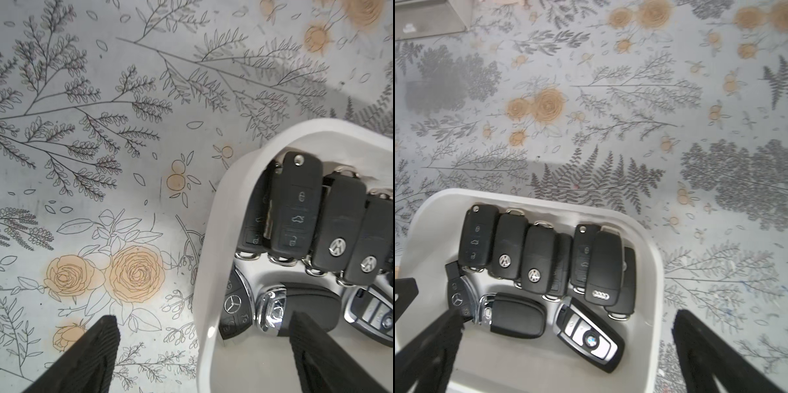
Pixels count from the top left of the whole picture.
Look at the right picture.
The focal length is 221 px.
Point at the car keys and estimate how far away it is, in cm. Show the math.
Location: (518, 320)
Endpoints: (478, 309), (545, 322)
Size in the image = √((545 - 478)² + (322 - 309)²) = 68 px
True size ≈ 8.1 cm
Depth = focal length × true size / size in the image = 221 × 8.1 / 68 = 26.3 cm
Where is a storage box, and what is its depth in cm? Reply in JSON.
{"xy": [652, 272], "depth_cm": 18.7}
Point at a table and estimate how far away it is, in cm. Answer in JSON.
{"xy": [436, 92], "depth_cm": 32.4}
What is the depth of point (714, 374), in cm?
7.1
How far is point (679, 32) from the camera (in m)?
0.269
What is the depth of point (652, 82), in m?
0.267
